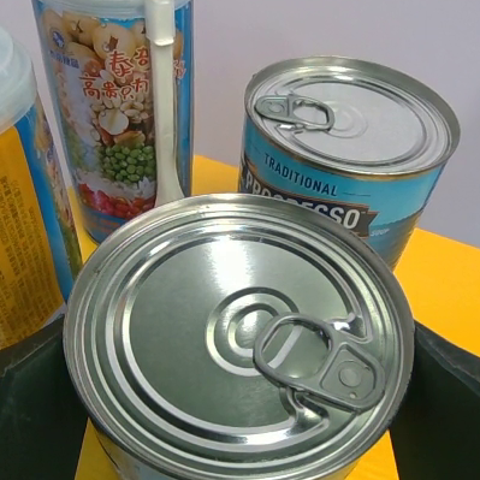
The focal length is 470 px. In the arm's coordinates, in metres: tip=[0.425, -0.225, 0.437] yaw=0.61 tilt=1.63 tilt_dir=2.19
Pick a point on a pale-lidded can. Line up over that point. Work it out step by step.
Pale-lidded can: pixel (238, 335)
Going straight down, the gripper lands at: (235, 316)
Offset right in the image ≈ -0.002 m
Offset up in the image ≈ -0.028 m
Image right, in the arm's axes = (cos(yaw), sin(yaw)) = (cos(0.61), sin(0.61)) = (0.820, 0.573)
Image up, in the arm's axes = (-sin(yaw), cos(yaw)) = (-0.573, 0.820)
Move = offset right × image right + offset up × image up = -0.002 × (0.820, 0.573) + (-0.028) × (-0.573, 0.820) = (0.014, -0.024) m
Goal = tip + move = (0.425, -0.225) + (0.014, -0.024) = (0.439, -0.249) m
Distance to move = √(0.014² + (-0.024)²) = 0.028 m
Lined up to begin with (within 0.02 m)? 0.028 ≥ 0.02, so no
